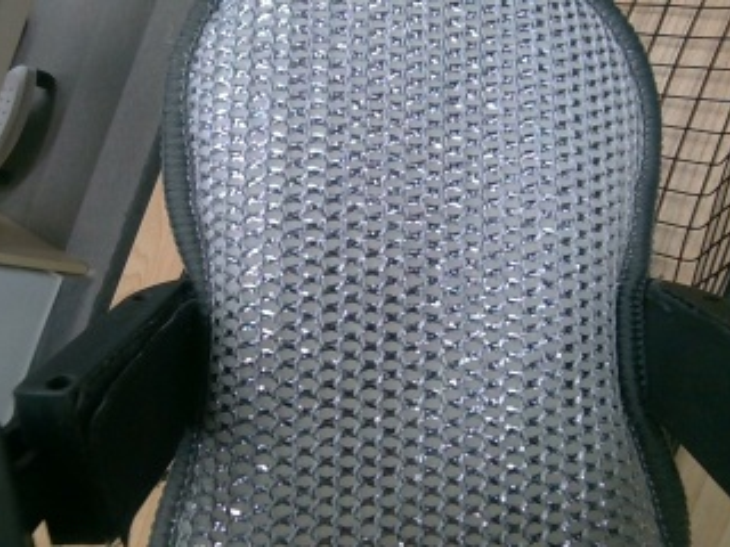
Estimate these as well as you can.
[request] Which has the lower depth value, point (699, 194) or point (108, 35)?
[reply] point (699, 194)
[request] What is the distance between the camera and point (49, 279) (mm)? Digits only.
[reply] 1267
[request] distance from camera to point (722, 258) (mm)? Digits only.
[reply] 191
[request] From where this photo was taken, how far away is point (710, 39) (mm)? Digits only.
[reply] 205
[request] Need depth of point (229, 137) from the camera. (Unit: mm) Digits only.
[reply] 80
